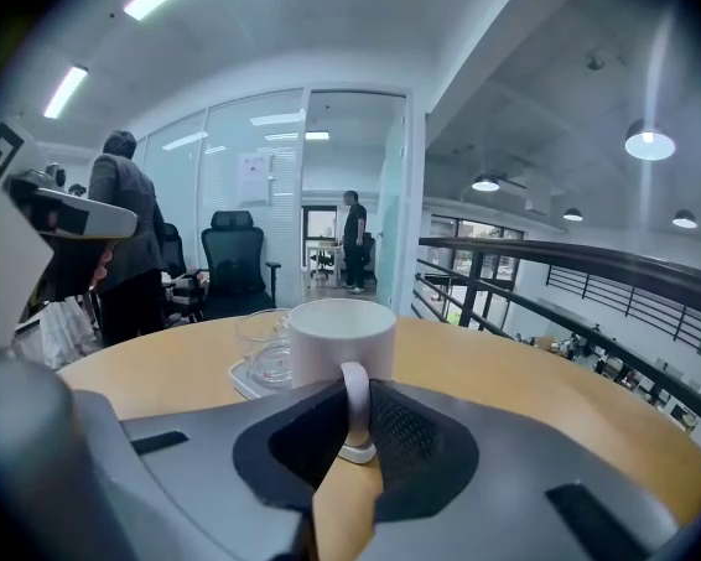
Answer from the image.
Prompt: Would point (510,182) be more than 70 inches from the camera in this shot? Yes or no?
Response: yes

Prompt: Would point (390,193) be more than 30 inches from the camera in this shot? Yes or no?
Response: yes

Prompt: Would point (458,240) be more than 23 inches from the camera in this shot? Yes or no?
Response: yes

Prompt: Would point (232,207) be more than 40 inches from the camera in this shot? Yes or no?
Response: yes

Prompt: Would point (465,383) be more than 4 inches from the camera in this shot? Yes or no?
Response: yes

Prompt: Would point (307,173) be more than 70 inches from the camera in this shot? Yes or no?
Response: yes

